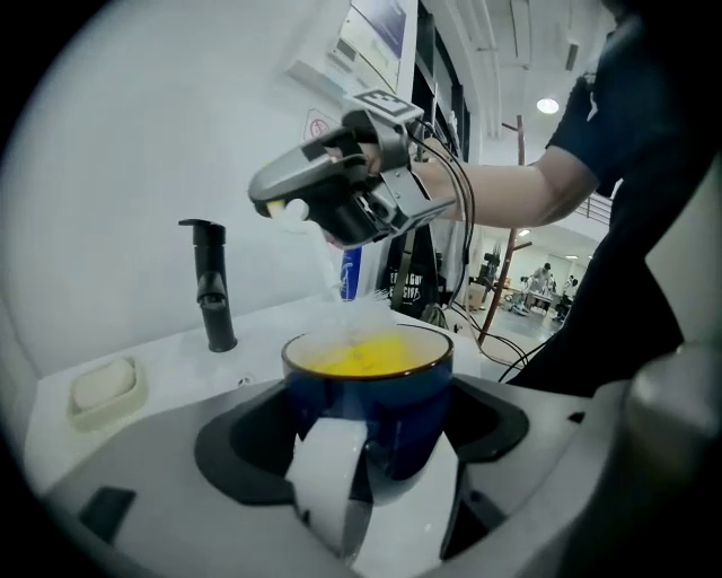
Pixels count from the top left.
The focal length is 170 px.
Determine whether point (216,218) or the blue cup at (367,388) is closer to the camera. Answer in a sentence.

Point (216,218) and the blue cup at (367,388) differ in depth, and the closer of them is the blue cup at (367,388).

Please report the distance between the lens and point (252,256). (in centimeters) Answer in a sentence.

Point (252,256) lies at roughly 30.1 centimeters from the camera.

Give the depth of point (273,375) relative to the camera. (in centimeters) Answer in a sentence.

The estimated depth of point (273,375) from the camera is 19.6 centimeters.

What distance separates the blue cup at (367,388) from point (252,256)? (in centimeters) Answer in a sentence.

The estimated distance from point (252,256) to the blue cup at (367,388) is 34.5 centimeters.

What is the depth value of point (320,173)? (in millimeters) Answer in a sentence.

Point (320,173) appears at a camera distance of 124 millimeters.

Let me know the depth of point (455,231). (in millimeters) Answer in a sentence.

From where the picture was taken, point (455,231) is about 1048 millimeters away.

